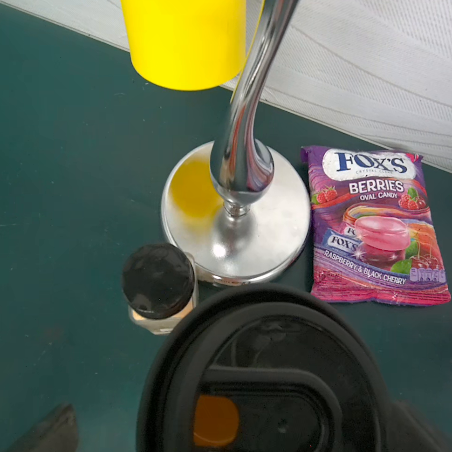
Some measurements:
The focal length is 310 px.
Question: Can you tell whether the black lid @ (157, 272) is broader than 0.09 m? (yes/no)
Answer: No.

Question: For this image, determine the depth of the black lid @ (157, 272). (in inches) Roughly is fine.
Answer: It's 8 in away.

